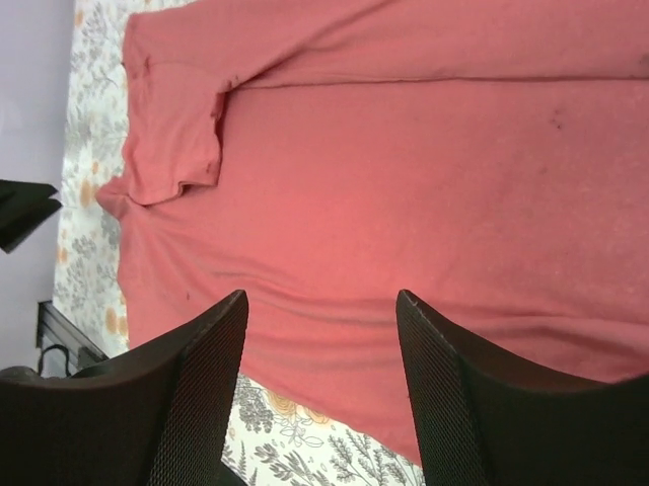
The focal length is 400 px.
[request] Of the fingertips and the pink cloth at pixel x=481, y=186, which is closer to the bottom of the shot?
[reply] The fingertips
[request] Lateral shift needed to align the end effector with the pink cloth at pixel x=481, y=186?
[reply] Right 3.7 inches
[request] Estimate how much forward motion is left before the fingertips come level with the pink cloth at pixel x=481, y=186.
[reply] 4.0 inches
